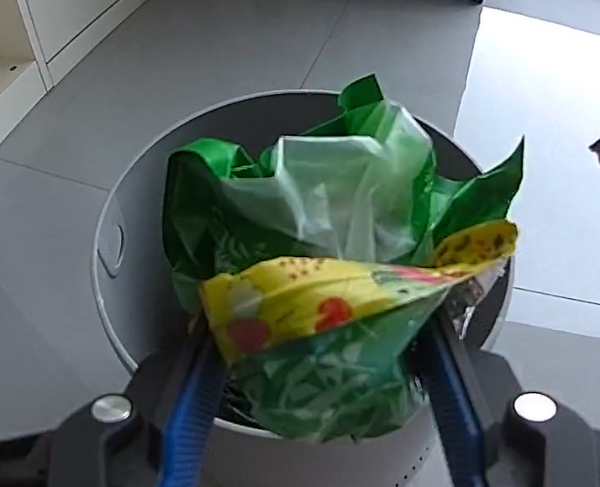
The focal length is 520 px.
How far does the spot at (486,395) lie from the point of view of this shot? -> 0.083 m.
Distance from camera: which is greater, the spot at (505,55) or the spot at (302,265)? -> The spot at (505,55).
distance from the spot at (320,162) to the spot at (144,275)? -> 0.237 m.
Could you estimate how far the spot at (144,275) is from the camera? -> 0.317 m.
